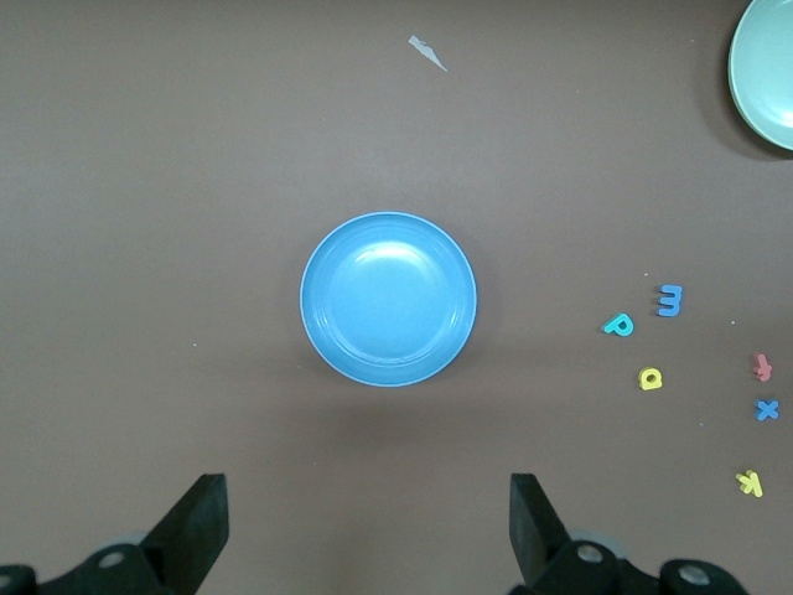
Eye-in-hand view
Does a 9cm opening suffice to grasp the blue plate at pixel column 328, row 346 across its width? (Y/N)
N.
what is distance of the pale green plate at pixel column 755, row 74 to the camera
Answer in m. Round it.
0.53m.
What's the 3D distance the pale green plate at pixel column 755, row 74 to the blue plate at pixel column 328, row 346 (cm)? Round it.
57cm.
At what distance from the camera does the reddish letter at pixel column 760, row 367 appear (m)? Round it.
0.57m.
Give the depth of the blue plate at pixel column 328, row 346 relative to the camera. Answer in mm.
552mm.
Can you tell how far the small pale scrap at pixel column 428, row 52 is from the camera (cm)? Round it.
53cm.
